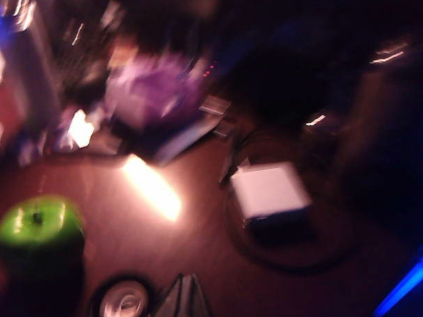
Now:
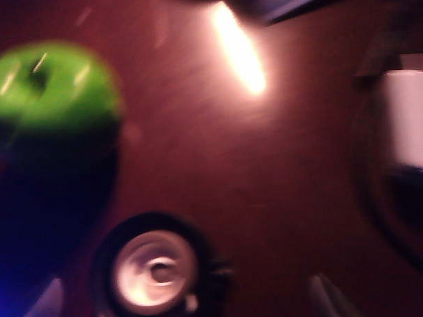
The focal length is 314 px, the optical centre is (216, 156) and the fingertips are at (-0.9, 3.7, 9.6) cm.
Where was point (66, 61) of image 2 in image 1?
[52, 205]
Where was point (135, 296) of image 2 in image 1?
out of view
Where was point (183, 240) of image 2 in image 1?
[136, 283]
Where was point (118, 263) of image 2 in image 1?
[102, 307]
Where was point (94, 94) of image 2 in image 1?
[71, 222]
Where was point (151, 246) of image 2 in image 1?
[119, 291]
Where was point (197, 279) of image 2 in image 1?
[148, 302]
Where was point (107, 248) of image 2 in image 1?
[93, 302]
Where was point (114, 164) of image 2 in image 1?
[80, 270]
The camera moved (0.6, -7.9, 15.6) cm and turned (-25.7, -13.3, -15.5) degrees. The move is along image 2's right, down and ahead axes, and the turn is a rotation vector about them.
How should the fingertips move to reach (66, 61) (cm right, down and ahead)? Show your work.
Match in image 1: (52, 205)
Lens distortion: small
Corrected for the turn = (52, 205) rotated by (25.7, 13.3, 15.5) degrees = (142, 28)
Disparity in x = 142 - 66 = 76 px
Pixels from centre = 142 - 216 = -74 px
Depth = (focal length · move right - pixels from centre · move ahead) / disparity = (314 · 0.6 - (-74) · 15.6) / 76 = (188.4 - (-1154.4)) / 76 = 1342.8 / 76 = 17.7 cm
Right of the camera = (x - centre x) · depth / focal length = (66 - 216) · 17.7 / 314 = -8.5 cm
Down from the camera = (y - centre y) · depth / focal length = (61 - 156) · 17.7 / 314 = -5.4 cm
Offset = (right, down, depth) - fingertips = (-8.5, -5.4, 17.7) - (-0.9, 3.7, 9.6) = (-7.6, -9.1, 8.1) cm
Between the fingers? no
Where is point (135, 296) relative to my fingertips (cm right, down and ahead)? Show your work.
Match in image 1: out of view, so can't triangulate
Depth by eye ≈ 15.4 cm
Right of the camera = (x - centre x) · depth / focal length = (135 - 216) · 15.4 / 314 = -4.0 cm
Down from the camera = (y - centre y) · depth / focal length = (296 - 156) · 15.4 / 314 = 6.9 cm
Offset = (right, down, depth) - fingertips = (-4.0, 6.9, 15.4) - (-0.9, 3.7, 9.6) = (-3.1, 3.2, 5.8) cm
Between the fingers? no
